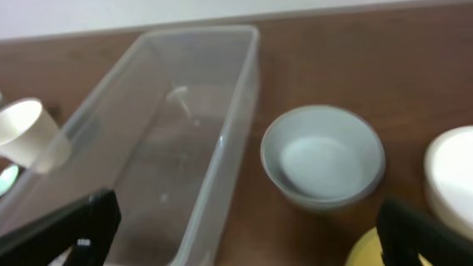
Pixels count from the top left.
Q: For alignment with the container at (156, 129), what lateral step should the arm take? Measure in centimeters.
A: Probably 13.3 cm to the left.
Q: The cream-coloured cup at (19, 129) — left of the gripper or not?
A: Yep
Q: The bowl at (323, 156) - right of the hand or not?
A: Yep
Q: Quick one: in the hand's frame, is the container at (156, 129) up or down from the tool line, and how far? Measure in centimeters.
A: For the arm to point straight at the container at (156, 129), its up/down shift in the tool frame is 11.8 cm down.
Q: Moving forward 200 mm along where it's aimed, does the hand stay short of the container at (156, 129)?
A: Yep
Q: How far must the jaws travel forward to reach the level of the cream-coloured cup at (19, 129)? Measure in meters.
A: It's 0.245 m.
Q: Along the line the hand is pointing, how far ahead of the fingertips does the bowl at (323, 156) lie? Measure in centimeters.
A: That'd be 20.0 cm.
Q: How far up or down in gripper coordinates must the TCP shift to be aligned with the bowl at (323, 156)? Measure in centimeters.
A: The up/down move of the end effector in its own frame that lines it up with the bowl at (323, 156) is 10.7 cm down.
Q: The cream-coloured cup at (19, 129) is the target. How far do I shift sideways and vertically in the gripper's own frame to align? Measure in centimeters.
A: The gripper should go 30.4 cm to the left and 9.7 cm down.
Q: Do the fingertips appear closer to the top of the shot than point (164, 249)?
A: Yep.
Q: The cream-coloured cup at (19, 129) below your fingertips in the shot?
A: Nope.
